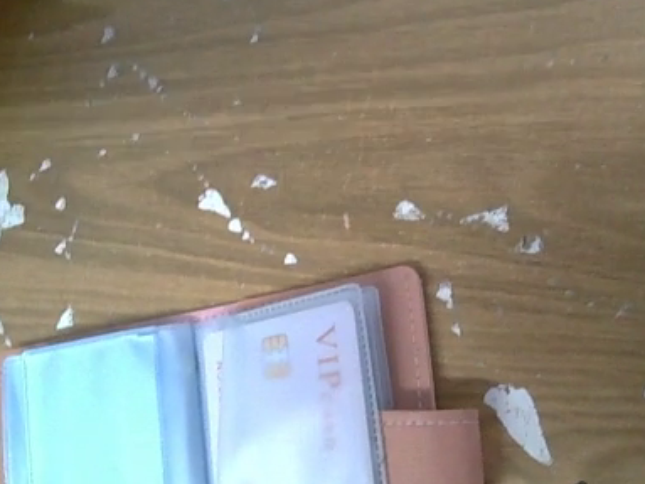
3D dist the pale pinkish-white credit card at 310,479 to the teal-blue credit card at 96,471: 76 mm.
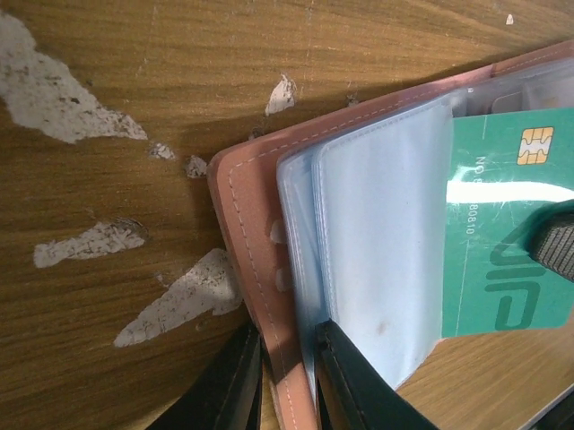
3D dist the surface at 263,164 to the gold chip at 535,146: 82 mm.
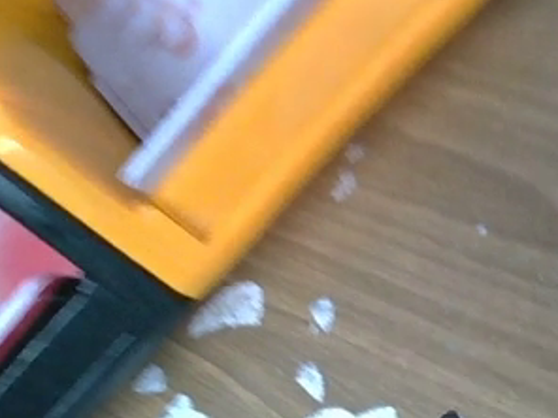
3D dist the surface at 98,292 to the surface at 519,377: 110 mm.
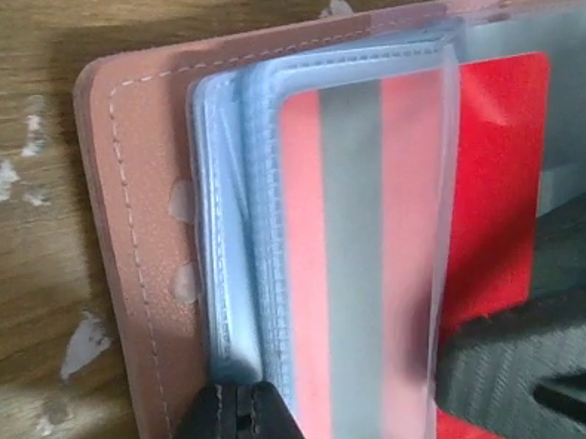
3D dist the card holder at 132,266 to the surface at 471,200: 61 mm.
